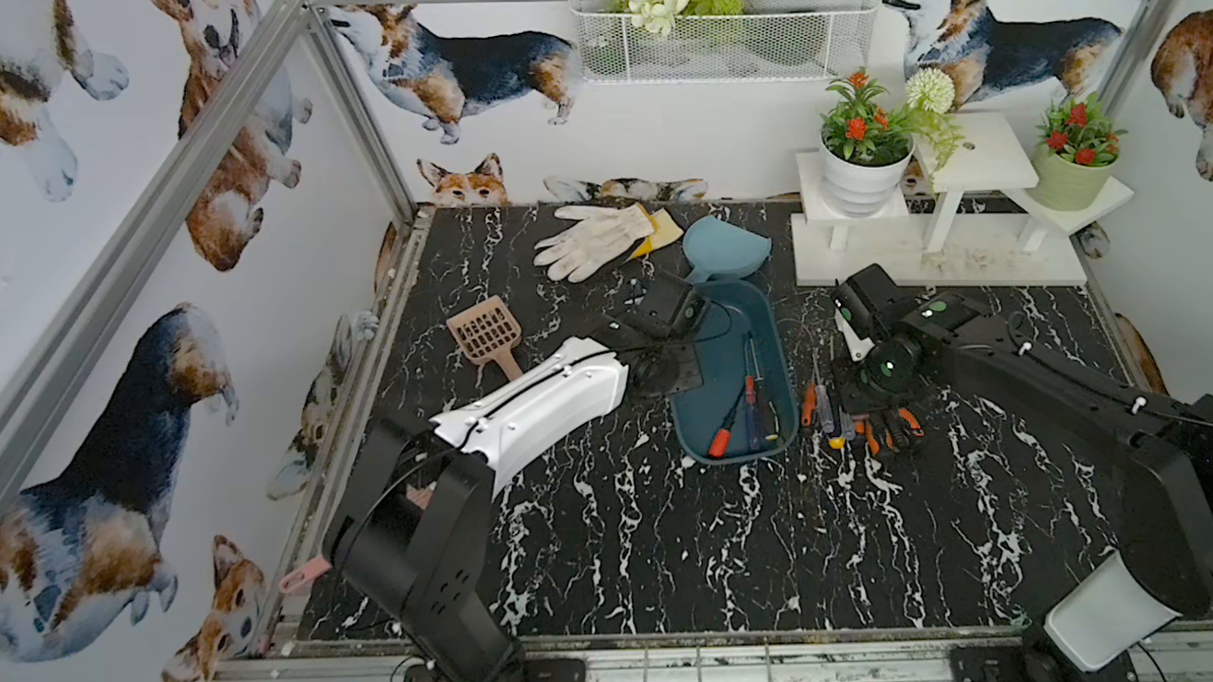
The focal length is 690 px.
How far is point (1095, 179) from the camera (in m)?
0.958
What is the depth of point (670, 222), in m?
1.191
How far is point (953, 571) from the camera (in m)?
0.839
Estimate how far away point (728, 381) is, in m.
0.969
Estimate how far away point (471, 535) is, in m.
0.464
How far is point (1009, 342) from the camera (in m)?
0.590
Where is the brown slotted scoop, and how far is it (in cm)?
(489, 331), 106.8 cm
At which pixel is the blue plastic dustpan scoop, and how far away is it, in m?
(713, 248), 1.170 m
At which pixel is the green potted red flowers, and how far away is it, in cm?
(1080, 145), 93.4 cm
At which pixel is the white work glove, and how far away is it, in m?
(597, 236), 1.166 m
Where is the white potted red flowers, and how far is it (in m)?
(865, 146), 0.891 m
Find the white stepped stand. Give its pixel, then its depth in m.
(969, 211), 1.235 m
